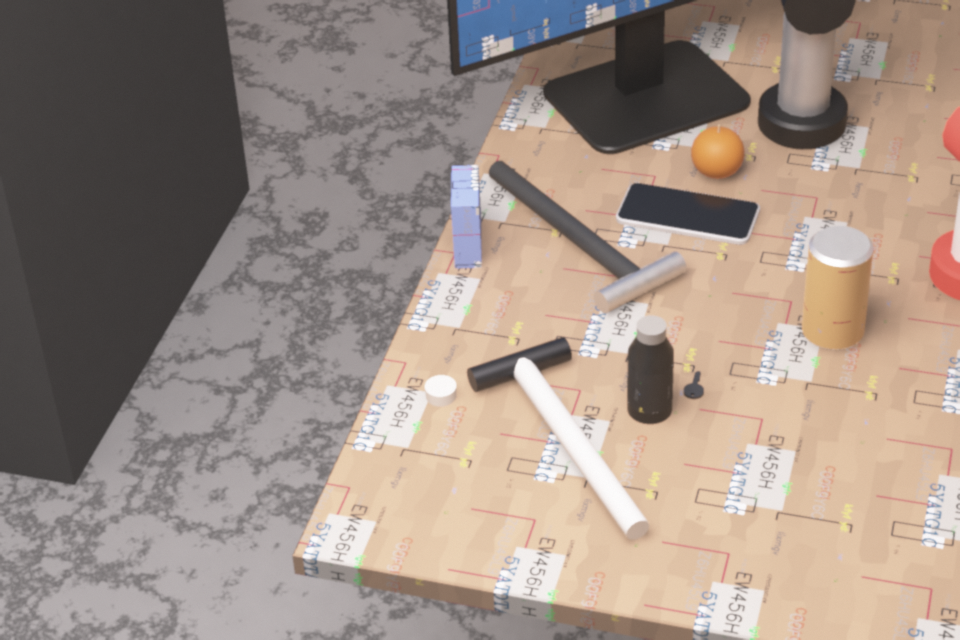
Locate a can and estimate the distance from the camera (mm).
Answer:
(837, 287), 2090 mm

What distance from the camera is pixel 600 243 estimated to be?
2.262 m

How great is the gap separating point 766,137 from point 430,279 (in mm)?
472

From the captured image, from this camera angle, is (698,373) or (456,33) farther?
(456,33)

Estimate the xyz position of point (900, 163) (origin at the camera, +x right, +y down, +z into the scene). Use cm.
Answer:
(49.6, -18.5, 239.6)

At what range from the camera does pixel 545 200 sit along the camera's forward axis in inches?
91.57

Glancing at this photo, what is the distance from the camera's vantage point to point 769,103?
2.438 meters

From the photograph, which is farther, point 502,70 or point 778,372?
point 502,70

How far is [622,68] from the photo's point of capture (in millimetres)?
2485

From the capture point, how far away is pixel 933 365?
2127 millimetres

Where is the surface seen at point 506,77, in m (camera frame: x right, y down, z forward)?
(0.055, -0.499, 4.176)

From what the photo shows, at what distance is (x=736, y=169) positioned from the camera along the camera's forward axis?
236.7 cm

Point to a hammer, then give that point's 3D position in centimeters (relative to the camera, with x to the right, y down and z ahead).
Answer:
(561,423), at (8.2, 10.4, 204.7)

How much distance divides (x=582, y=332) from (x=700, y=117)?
411 millimetres

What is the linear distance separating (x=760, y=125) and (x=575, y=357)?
462 millimetres

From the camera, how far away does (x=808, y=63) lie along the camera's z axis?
7.760 feet

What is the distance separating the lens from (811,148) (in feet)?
7.932

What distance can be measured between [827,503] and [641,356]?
0.232 meters

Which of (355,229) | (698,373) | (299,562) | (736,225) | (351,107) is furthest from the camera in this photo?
(351,107)
